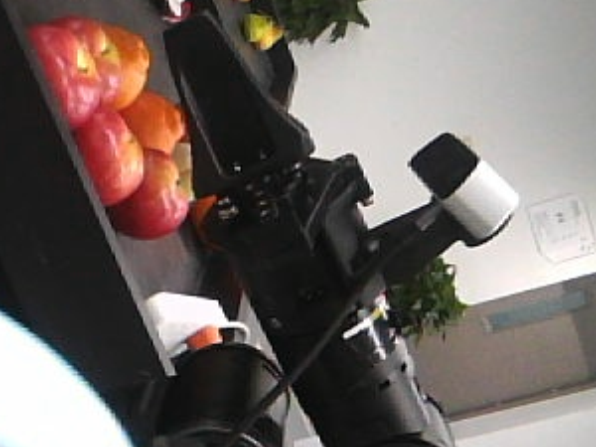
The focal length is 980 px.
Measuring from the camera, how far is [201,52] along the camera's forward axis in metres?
0.426

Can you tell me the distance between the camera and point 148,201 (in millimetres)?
1013

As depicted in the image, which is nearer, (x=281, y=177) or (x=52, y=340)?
(x=281, y=177)

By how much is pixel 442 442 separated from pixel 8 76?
0.506 m

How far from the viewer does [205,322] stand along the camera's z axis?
1022mm

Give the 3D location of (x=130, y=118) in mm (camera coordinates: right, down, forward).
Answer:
(-189, -120, 1104)

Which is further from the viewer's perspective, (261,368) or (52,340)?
(52,340)

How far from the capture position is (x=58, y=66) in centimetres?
86.5

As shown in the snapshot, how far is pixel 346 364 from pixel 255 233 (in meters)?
0.080

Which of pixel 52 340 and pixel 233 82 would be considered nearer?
pixel 233 82

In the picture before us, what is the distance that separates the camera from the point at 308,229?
1.429 ft

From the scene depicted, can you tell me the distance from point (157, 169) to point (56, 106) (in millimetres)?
219

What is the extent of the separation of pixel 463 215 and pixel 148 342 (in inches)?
18.91

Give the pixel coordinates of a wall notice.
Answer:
(565, 225)

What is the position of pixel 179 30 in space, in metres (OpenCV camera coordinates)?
(-0.051, -0.083, 0.424)

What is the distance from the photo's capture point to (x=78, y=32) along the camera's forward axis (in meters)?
0.948

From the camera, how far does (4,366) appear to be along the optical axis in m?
0.082

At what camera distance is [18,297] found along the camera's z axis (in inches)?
34.14
